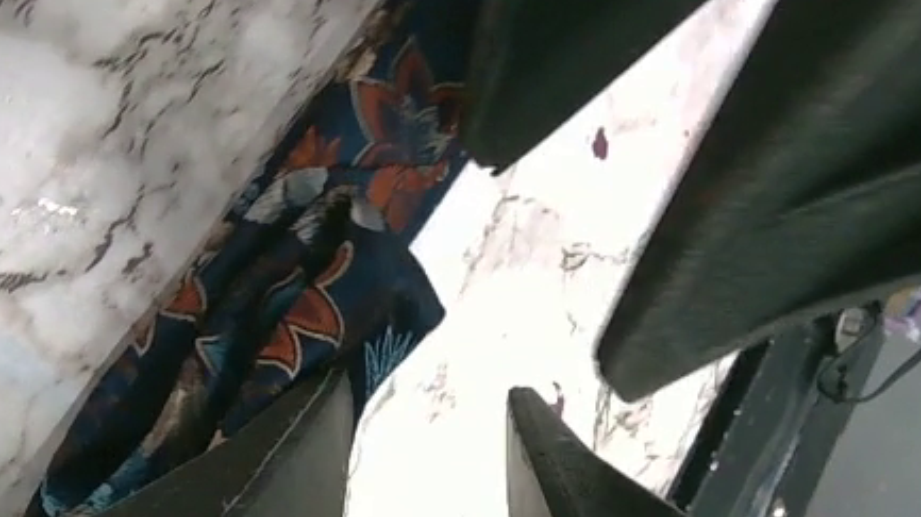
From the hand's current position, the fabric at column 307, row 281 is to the left.
